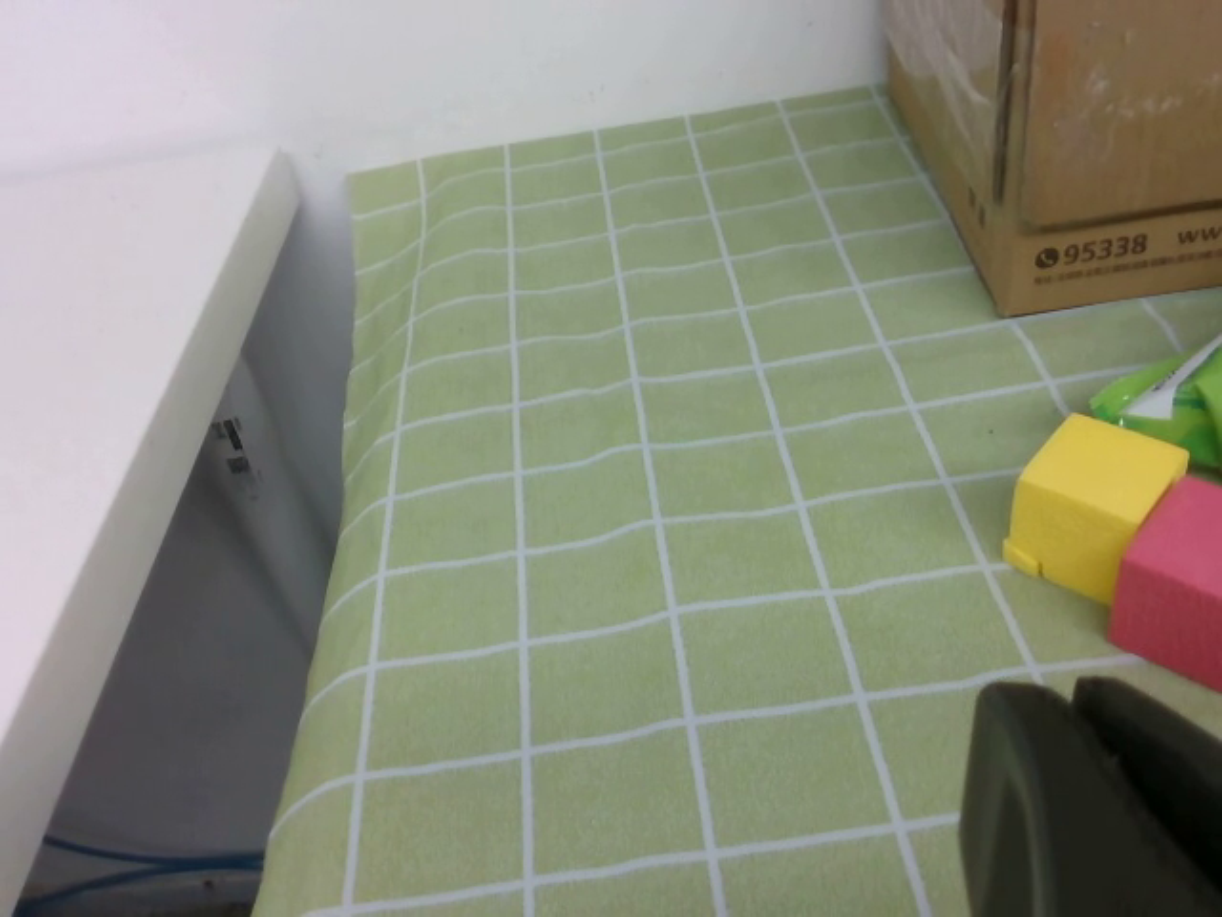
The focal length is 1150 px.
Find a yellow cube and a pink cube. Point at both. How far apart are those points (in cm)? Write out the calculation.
Yellow cube: at (1096, 478), depth: about 33.7 cm
Pink cube: at (1169, 587), depth: about 30.9 cm
Difference in the image plane: about 3.0 cm
Depth difference = 33.7 - 30.9 = 2.8 cm
Total distance = sqrt(difference in the image plane^2 + depth difference^2) = sqrt(3.0^2 + 2.8^2) = 4.1 cm
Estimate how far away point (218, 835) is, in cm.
112.4
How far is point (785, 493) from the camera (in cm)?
40.6
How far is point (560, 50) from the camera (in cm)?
62.5
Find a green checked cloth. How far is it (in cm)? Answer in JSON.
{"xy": [697, 411], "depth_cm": 44.8}
